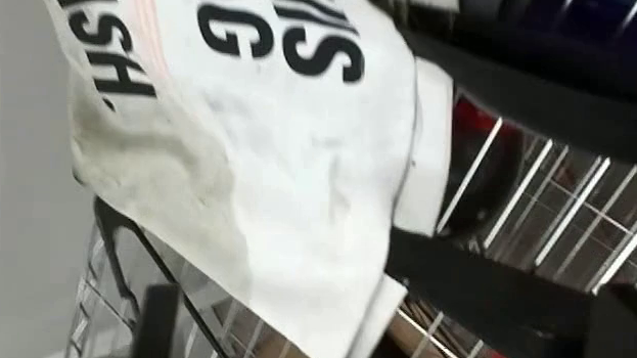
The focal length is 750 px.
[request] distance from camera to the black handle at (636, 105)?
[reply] About 34.2 cm.
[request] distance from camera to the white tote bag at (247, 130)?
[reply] About 53.4 cm.
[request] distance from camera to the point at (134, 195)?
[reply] About 60.3 cm.
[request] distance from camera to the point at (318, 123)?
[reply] About 48.6 cm.
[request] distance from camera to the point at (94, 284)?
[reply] About 77.4 cm.
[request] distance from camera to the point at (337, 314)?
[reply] About 51.4 cm.
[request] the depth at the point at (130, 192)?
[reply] Its depth is about 60.2 cm.
